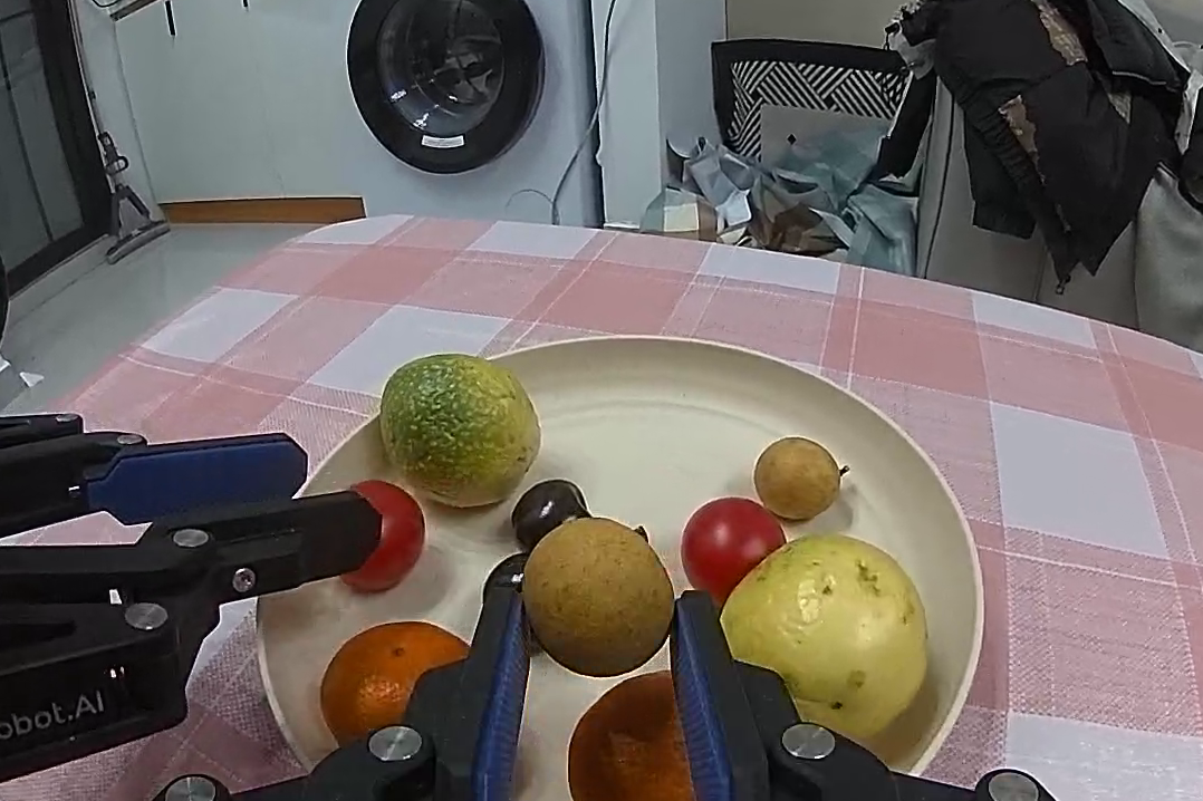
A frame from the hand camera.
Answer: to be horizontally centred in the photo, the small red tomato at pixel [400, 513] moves right.
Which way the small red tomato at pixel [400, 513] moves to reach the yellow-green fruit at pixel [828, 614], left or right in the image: right.
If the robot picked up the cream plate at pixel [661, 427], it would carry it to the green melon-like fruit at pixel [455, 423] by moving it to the left in the frame.
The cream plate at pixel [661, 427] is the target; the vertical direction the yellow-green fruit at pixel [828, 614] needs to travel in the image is up.
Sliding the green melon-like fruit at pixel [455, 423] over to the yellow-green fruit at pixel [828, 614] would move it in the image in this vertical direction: down.
